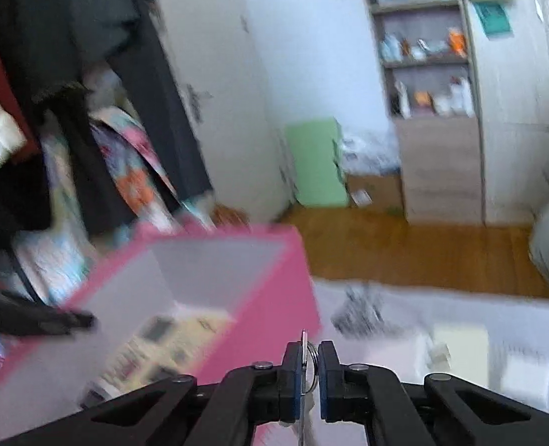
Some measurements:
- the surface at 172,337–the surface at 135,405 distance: 1.1 ft
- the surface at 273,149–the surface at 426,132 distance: 3.6 ft
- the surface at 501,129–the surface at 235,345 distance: 6.1 ft
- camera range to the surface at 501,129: 5.2 ft
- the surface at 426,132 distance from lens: 6.0 ft
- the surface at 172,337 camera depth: 1.3 ft
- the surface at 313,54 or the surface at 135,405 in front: The surface at 135,405
